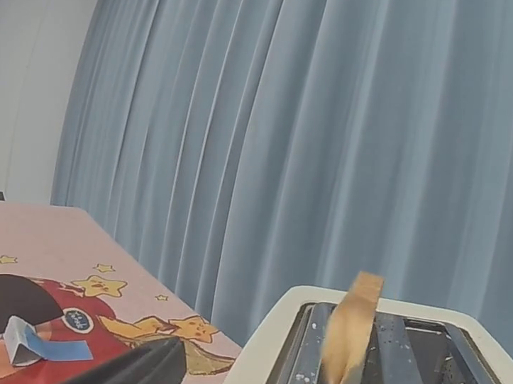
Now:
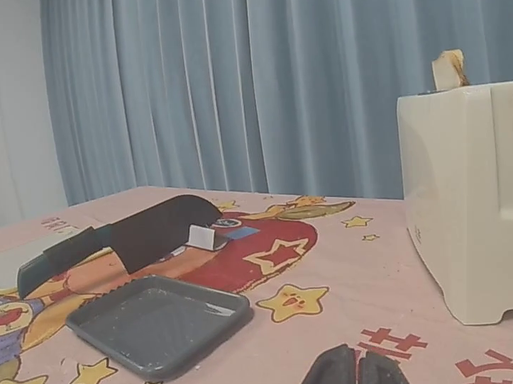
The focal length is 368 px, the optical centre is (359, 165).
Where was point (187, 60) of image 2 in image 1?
[196, 90]
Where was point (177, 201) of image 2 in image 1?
[1, 281]
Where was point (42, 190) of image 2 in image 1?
[35, 158]
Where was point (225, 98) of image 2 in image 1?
[215, 144]
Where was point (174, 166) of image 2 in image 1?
[148, 191]
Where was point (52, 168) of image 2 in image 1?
[53, 141]
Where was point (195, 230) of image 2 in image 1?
[15, 324]
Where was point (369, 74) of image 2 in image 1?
[363, 175]
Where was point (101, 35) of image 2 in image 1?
[137, 34]
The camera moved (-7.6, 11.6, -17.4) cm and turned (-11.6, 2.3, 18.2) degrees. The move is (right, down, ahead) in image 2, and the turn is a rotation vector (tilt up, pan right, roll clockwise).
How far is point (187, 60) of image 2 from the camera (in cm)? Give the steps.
Same point in image 1: (196, 90)
Lens distortion: too large to triangulate
Depth ≈ 152.5 cm
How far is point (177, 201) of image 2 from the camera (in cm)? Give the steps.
Same point in image 1: (1, 281)
Lens distortion: too large to triangulate
Depth ≈ 45.2 cm
